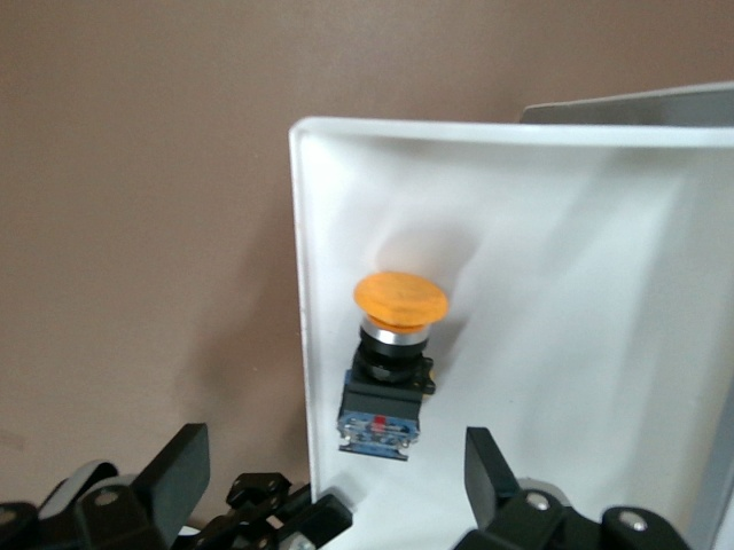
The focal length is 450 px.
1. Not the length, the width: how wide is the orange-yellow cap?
Roughly 2.3 cm.
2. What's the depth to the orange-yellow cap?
Maybe 16.7 cm.
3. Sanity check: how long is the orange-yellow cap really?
Around 3.5 cm, longest side.
